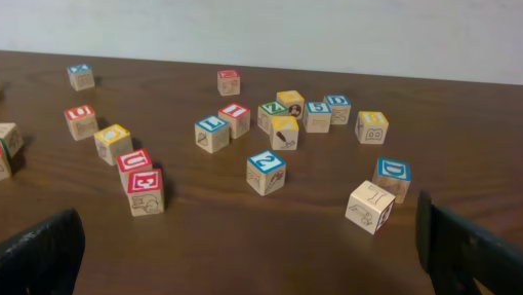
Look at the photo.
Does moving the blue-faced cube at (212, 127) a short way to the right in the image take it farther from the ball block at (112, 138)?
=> Yes
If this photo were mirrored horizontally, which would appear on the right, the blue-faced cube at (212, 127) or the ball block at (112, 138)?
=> The ball block
